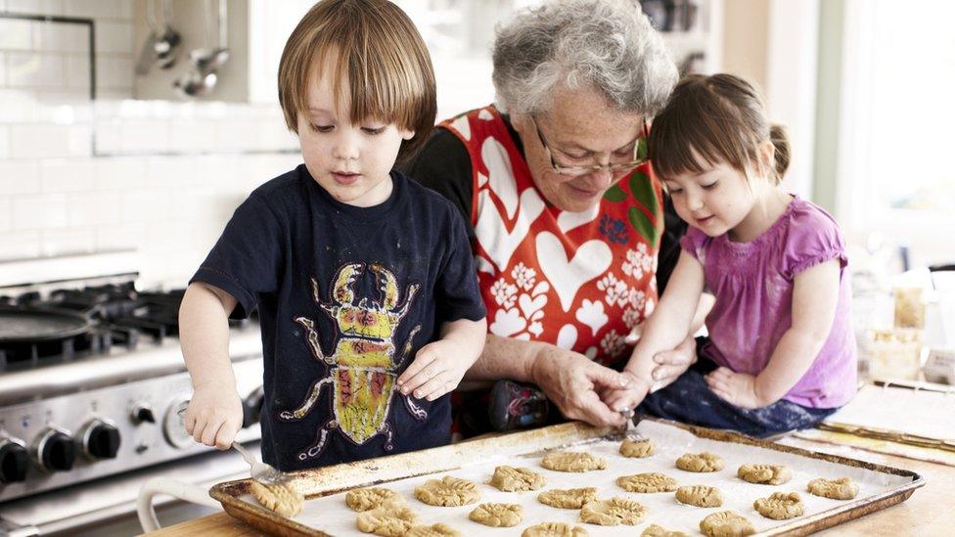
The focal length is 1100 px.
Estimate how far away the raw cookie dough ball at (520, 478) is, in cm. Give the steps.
Edges: (491, 477), (544, 483)
Actual span ≈ 6.6 cm
Apparent span = √((544 − 491)² + (483 − 477)²) = 53 px
Depth = focal length × actual span ÷ apparent span = 1100 × 6.6 ÷ 53 = 137.0 cm
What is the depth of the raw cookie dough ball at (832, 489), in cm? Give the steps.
Edges: (806, 489), (858, 489)
Actual span ≈ 6.2 cm
Apparent span = 858 − 806 = 52 px
Depth = focal length × actual span ÷ apparent span = 1100 × 6.2 ÷ 52 = 131.2 cm
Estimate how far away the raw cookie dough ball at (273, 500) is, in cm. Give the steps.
Edges: (252, 495), (303, 496)
Actual span ≈ 5.6 cm
Apparent span = √((303 − 252)² + (496 − 495)²) = 51 px
Depth = focal length × actual span ÷ apparent span = 1100 × 5.6 ÷ 51 = 120.8 cm
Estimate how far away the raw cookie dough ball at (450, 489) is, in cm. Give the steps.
Edges: (413, 491), (479, 491)
Actual span ≈ 7.6 cm
Apparent span = 479 − 413 = 66 px
Depth = focal length × actual span ÷ apparent span = 1100 × 7.6 ÷ 66 = 126.7 cm
